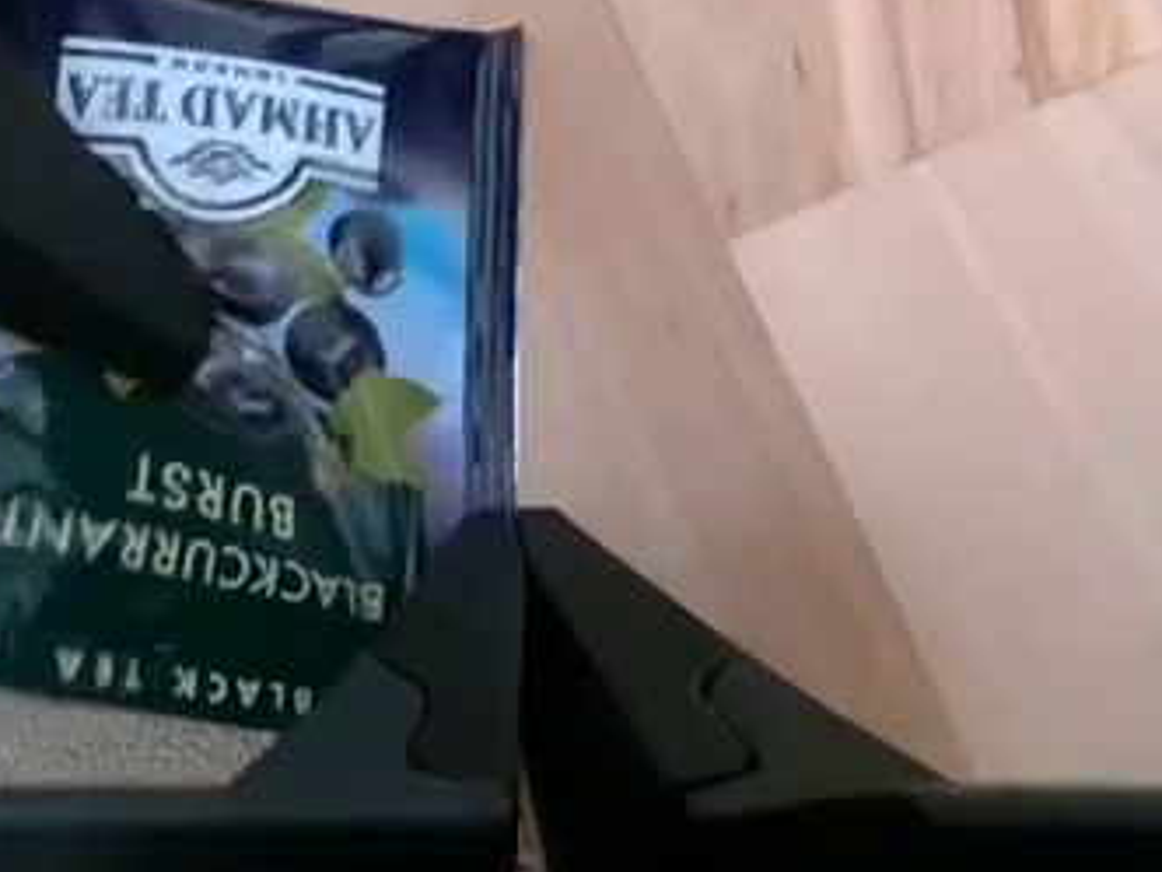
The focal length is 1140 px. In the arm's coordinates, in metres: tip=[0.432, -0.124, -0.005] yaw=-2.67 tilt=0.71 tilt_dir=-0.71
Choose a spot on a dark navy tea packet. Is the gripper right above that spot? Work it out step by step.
Dark navy tea packet: pixel (162, 450)
Where the gripper would land: (520, 571)
Offset right in the picture ≈ -0.028 m
Offset up in the picture ≈ 0.010 m
Picture right, in the arm's axes = (cos(yaw), sin(yaw)) = (cos(-2.67), sin(-2.67)) = (-0.891, -0.454)
Picture up, in the arm's axes = (-sin(yaw), cos(yaw)) = (0.454, -0.891)
Move = offset right * picture right + offset up * picture up = -0.028 * (-0.891, -0.454) + 0.010 * (0.454, -0.891) = (0.029, 0.004) m
Target = tip + move = (0.432, -0.124) + (0.029, 0.004) = (0.461, -0.120) m
Length of the move = sqrt(0.029^2 + 0.004^2) = 0.029 m
Lined up (within 0.02 m)? 0.029 >= 0.02, so no
